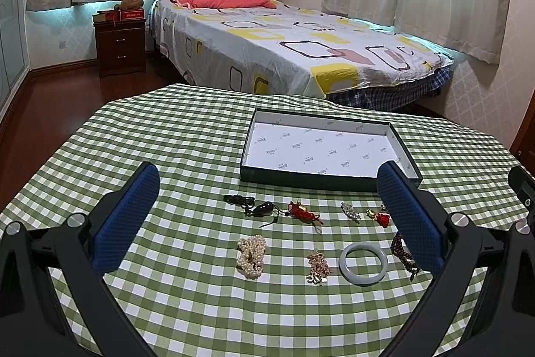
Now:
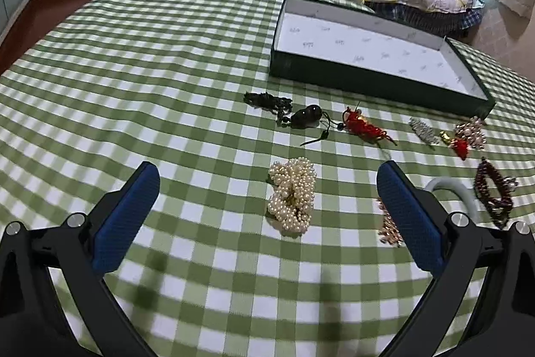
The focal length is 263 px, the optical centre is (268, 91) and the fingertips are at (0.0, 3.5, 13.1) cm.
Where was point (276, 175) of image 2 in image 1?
[242, 245]
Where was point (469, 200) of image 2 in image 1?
[382, 256]
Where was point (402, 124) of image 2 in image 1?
[335, 207]
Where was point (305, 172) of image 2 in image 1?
[259, 243]
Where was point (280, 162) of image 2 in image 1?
[244, 238]
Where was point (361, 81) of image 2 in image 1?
[306, 181]
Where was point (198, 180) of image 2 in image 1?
[197, 249]
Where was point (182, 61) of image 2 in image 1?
[181, 172]
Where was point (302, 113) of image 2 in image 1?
[260, 207]
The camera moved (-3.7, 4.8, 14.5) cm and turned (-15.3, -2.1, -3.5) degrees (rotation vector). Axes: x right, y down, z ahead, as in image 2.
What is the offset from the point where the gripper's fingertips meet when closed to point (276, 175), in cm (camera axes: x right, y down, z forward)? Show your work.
Match in image 1: (242, 245)
Lens distortion: too large to triangulate
Estimated depth ~ 18.6 cm
Right of the camera ~ 0.5 cm
Down from the camera ~ 6.1 cm
From the fingertips = (right, down, depth) - fingertips = (0.5, 6.1, 18.6) - (0.0, 3.5, 13.1) = (0.5, 2.6, 5.5) cm
Would closing now pinch that exact spot? no
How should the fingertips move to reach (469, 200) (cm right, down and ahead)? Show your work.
Match in image 1: (382, 256)
Lens distortion: too large to triangulate
Estimated depth ~ 17.8 cm
Right of the camera ~ 19.0 cm
Down from the camera ~ 10.3 cm
From the fingertips = (right, down, depth) - fingertips = (19.0, 10.3, 17.8) - (0.0, 3.5, 13.1) = (19.0, 6.8, 4.7) cm
Would closing now pinch that exact spot? no
